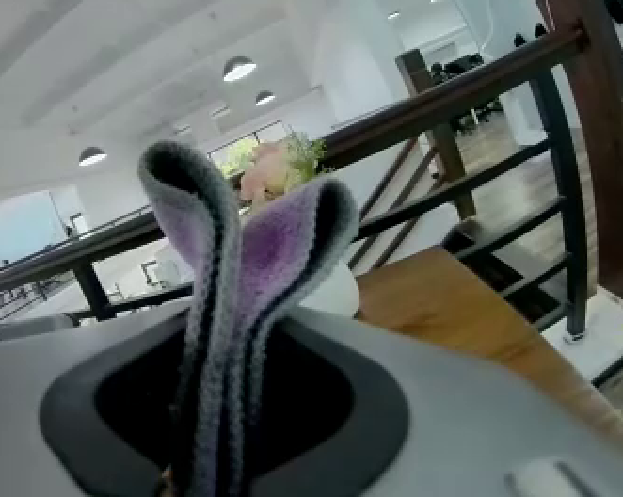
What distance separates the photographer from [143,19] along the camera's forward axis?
2723 mm

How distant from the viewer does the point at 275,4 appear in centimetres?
378.7

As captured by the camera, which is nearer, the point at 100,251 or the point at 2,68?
the point at 100,251

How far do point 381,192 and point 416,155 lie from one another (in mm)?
398

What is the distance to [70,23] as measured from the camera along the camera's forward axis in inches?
80.37

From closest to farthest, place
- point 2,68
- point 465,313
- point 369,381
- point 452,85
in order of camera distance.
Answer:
point 369,381 < point 465,313 < point 452,85 < point 2,68

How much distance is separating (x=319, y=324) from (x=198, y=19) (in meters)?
5.091

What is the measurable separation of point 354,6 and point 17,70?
4.845m

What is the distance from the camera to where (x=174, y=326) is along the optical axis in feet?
0.271

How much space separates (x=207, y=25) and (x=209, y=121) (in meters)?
2.536

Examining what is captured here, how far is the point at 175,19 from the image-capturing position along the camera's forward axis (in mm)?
3067

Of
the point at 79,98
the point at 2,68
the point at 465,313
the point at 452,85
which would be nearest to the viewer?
the point at 465,313

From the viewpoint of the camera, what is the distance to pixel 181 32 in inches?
134.78

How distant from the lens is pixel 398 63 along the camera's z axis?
1795 mm

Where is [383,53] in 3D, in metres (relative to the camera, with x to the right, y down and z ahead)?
(0.871, -1.980, 2.626)

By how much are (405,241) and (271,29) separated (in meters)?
4.867

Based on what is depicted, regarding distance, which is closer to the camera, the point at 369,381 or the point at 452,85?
the point at 369,381

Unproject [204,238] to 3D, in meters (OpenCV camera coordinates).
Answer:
(-0.032, -0.002, 0.084)

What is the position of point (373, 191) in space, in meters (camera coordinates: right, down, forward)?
(0.459, -0.400, 2.103)

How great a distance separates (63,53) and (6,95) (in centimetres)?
137.0

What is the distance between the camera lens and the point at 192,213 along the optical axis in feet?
0.285

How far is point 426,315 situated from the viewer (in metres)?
0.468

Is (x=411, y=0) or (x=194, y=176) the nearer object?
(x=194, y=176)
